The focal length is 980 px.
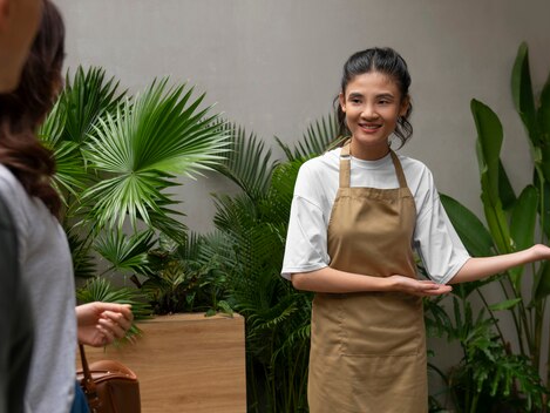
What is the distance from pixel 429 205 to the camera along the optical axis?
332cm

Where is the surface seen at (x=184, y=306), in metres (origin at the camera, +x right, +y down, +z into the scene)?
(-0.47, 0.53, 5.14)

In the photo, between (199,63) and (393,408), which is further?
(199,63)

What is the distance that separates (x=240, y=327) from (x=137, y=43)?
71.9 inches

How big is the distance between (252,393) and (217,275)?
784 mm

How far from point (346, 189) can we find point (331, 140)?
8.56ft

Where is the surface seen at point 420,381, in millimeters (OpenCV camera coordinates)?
(477, 576, 3230)

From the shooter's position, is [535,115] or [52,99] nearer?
[52,99]

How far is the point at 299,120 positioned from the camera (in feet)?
19.4

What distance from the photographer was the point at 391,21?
6079mm

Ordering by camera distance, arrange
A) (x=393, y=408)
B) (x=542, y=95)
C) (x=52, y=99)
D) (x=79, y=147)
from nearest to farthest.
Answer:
1. (x=52, y=99)
2. (x=393, y=408)
3. (x=79, y=147)
4. (x=542, y=95)

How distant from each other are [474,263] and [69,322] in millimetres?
2026

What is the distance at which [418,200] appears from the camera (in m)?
3.32

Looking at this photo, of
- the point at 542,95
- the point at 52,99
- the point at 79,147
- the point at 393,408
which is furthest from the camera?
the point at 542,95

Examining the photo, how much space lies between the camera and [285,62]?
5.91 m

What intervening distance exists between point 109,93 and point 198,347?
1631mm

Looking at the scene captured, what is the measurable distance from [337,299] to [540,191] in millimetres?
3271

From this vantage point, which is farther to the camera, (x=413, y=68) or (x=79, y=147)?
(x=413, y=68)

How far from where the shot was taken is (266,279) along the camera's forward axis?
5.26 meters

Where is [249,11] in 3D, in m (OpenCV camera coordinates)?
(-0.15, -1.17, 5.87)

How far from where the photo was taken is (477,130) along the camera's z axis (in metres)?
5.91

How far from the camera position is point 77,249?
17.2 ft

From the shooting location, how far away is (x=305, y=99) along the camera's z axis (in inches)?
233
